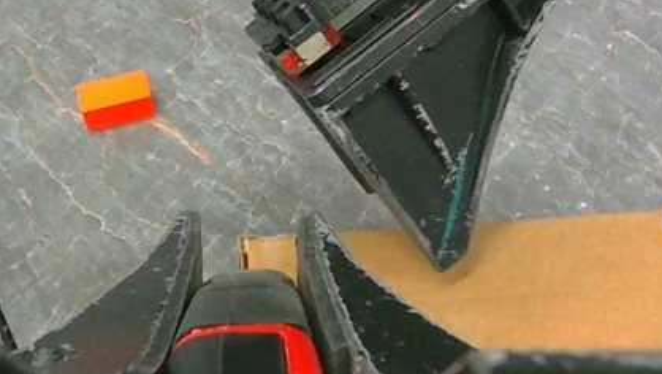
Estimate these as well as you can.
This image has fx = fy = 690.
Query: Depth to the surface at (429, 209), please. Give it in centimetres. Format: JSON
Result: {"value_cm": 22.7}
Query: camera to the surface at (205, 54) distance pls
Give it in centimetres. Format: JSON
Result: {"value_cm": 53.2}
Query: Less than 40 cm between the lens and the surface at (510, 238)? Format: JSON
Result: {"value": true}
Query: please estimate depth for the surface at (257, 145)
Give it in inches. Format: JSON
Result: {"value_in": 19.5}
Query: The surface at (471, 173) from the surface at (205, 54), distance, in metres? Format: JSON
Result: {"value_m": 0.351}
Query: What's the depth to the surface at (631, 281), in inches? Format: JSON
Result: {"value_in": 10.1}
